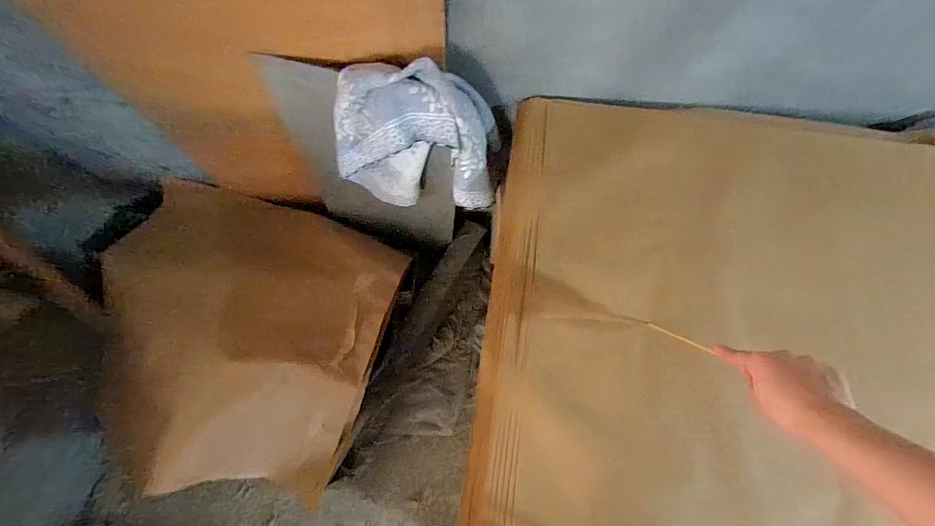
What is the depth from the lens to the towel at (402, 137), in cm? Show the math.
Edge pixels: (334, 131), (498, 131)
Actual size parallel to the image plane ≈ 30.3 cm
Size in the image = 498 − 334 = 164 px
Focal length ≈ 390 px
Distance = focal length × actual size / size in the image = 390 × 30.3 / 164 = 72.1 cm
